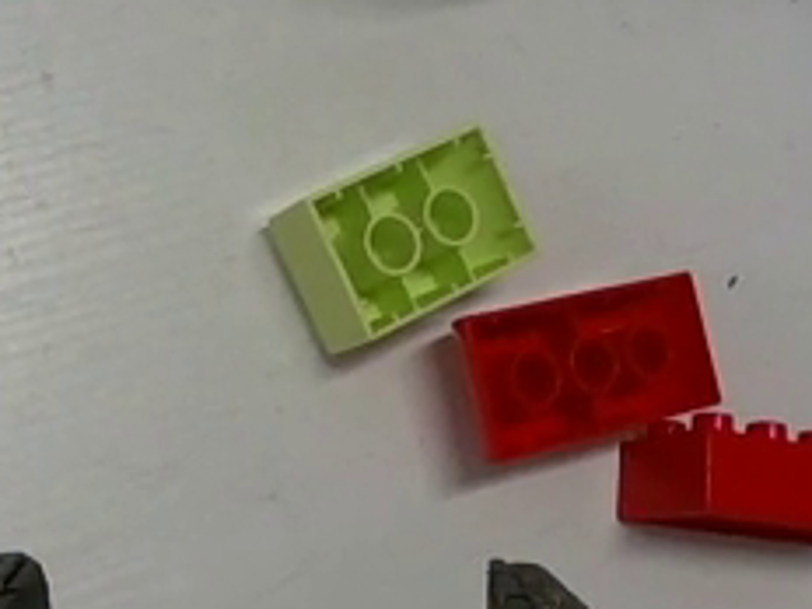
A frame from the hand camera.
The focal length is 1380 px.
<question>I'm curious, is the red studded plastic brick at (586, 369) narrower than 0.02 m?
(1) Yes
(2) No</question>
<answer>(2)</answer>
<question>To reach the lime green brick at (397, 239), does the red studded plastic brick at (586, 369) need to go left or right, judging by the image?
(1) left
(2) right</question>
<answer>(1)</answer>
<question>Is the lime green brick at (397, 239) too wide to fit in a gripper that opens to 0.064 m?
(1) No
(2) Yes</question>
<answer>(1)</answer>
